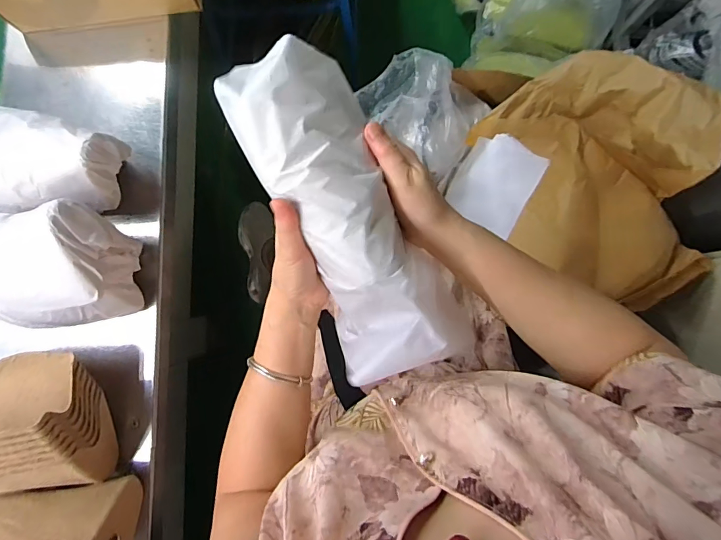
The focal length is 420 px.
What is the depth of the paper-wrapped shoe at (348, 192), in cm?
36.4
